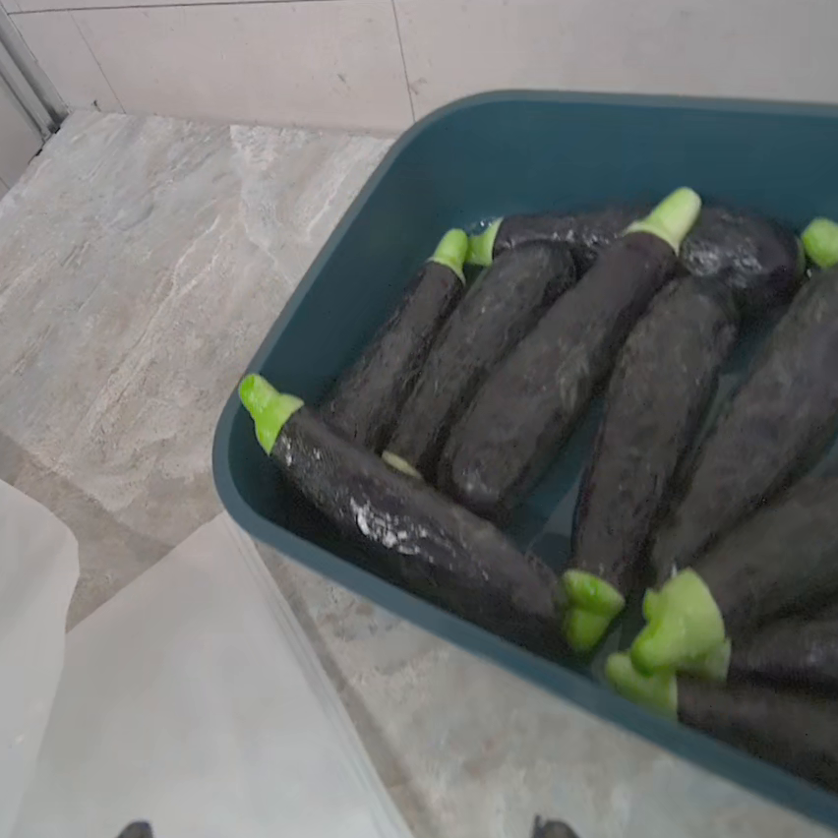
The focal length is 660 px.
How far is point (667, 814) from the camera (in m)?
0.240
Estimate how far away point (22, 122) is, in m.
0.660
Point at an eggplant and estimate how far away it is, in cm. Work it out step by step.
Position in the image: (661, 386)
Edges: (566, 636), (701, 282)
Apparent size = sqrt((701 - 566)**2 + (636 - 282)**2) = 379 px
True size ~ 15.1 cm
Distance from the camera = focal length * true size / apparent size = 660 * 15.1 / 379 = 26.3 cm
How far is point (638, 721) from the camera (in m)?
0.190
